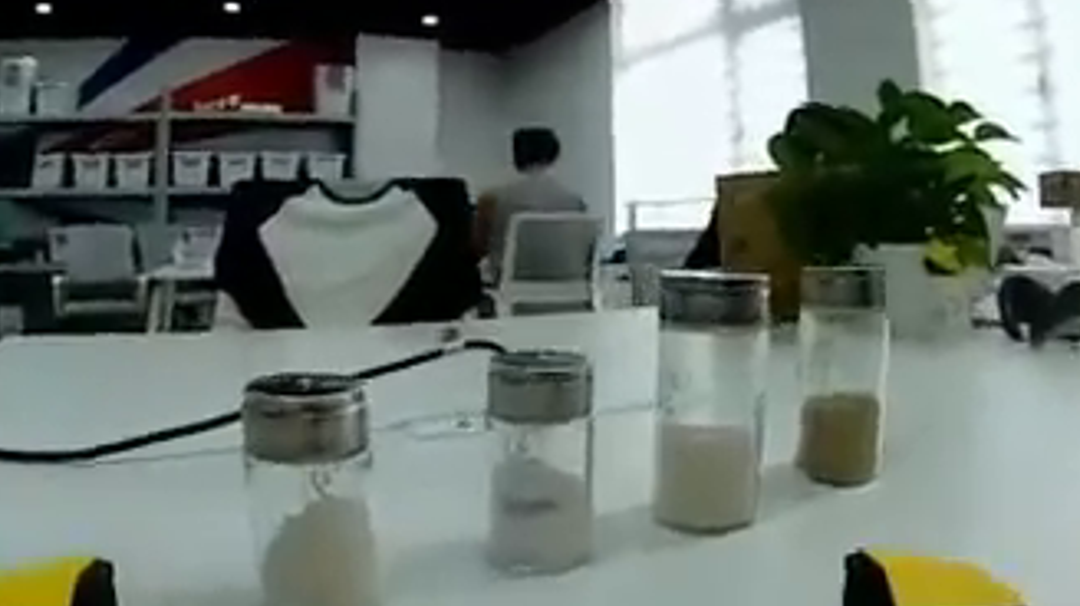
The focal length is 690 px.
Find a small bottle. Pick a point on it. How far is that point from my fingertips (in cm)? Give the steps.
Where the fingertips would meet: pixel (472, 531), depth ≈ 12.4 cm
Small bottle: pixel (541, 515), depth ≈ 27.2 cm
Forward = object depth − fingertip depth = 27.2 − 12.4 = 14.8 cm
Right of the fingertips ≈ 2.5 cm
Down from the fingertips ≈ 5.3 cm
Distance = √(forward² + right² + down²) = √(14.8² + 2.5² + 5.3²) = 15.9 cm
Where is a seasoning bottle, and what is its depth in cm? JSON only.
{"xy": [307, 423], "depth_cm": 21.7}
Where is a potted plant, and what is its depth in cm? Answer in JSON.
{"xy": [900, 182], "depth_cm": 82.5}
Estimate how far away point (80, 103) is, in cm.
449.3
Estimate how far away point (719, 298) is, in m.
0.299
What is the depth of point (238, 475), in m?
0.385
